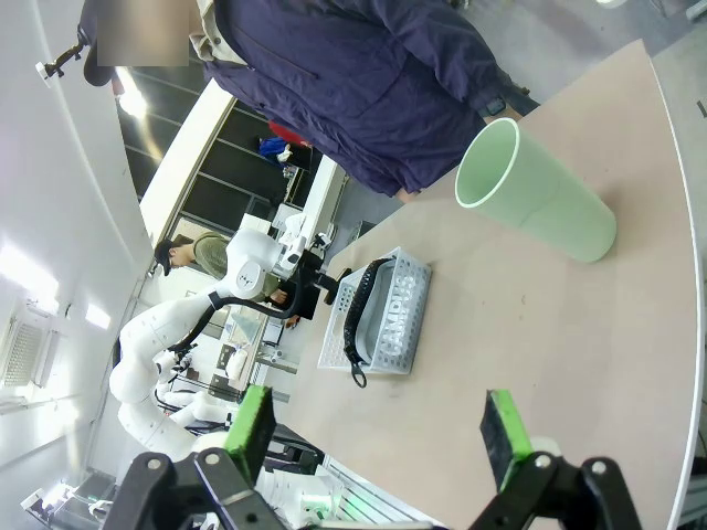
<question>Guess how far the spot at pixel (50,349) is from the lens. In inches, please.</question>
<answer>106.2 inches.</answer>
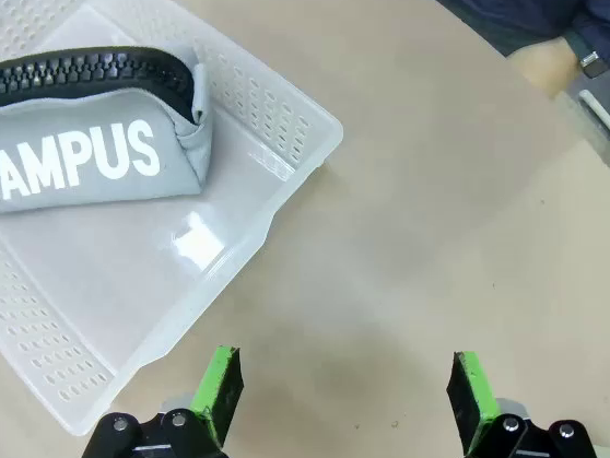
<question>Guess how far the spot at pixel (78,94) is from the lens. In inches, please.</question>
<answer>6.9 inches.</answer>
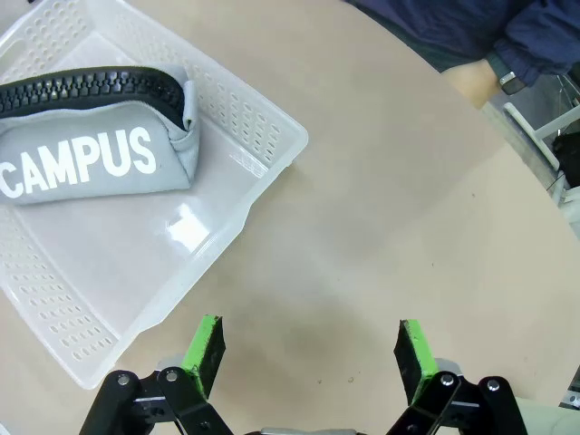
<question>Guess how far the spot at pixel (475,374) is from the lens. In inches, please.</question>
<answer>10.2 inches.</answer>
